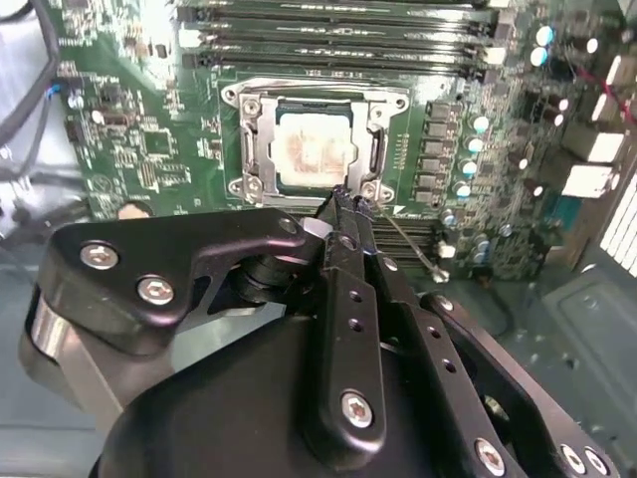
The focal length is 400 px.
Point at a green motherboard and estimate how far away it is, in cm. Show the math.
Position in the image: (206, 105)
Opposite edges: (70, 139), (561, 139)
Apparent size = 561 - 70 = 491 px
Actual size ≈ 28.4 cm
Distance from the camera = focal length · actual size / apparent size = 400 · 28.4 / 491 = 23.1 cm
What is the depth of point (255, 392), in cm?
6.5
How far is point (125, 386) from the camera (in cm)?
6.3
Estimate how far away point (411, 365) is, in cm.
8.6
